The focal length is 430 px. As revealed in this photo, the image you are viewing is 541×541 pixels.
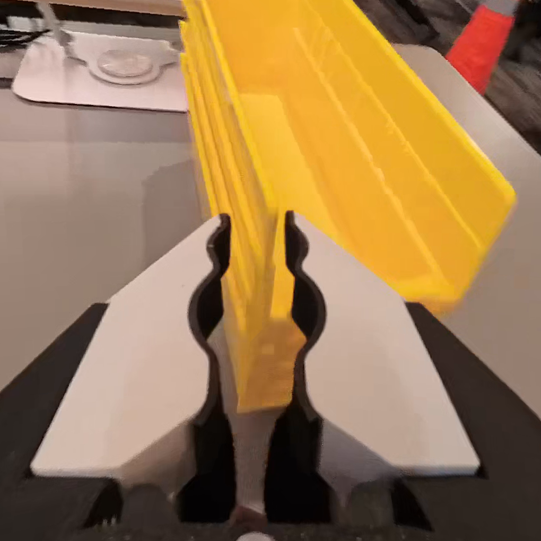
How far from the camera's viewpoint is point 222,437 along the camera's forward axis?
265mm

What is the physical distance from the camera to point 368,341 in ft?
0.284

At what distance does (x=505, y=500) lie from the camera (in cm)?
6.1

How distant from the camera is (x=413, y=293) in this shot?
19.7 centimetres

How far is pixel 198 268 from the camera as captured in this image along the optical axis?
0.106m

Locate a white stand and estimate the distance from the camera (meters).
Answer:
[97, 86], 0.486 meters

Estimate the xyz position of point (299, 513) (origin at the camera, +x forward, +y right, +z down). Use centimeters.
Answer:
(25.2, 1.7, 14.3)

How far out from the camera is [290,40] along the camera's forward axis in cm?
36.8

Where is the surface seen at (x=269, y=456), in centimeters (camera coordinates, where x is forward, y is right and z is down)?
(27.1, -0.1, 11.8)

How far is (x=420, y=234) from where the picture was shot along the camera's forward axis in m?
0.225

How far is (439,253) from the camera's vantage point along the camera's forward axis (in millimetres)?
211
